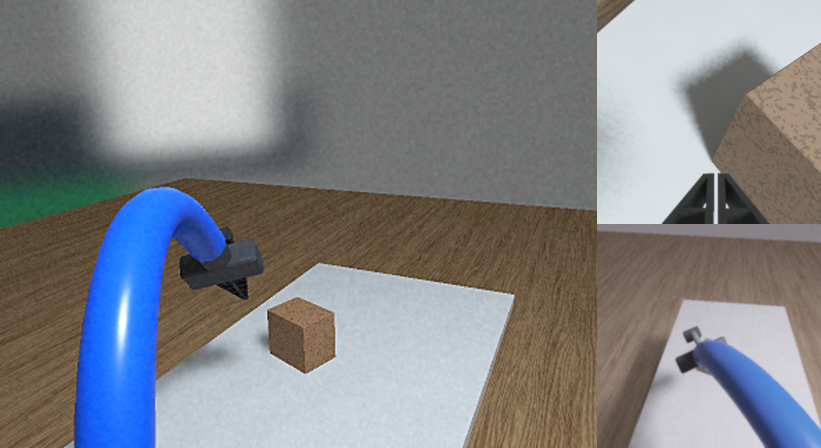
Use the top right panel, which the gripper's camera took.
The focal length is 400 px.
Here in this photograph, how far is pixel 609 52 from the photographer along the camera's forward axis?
1.109 feet

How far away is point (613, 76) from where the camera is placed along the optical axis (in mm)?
327

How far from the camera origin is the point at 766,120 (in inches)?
8.69

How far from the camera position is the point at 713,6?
38.8cm
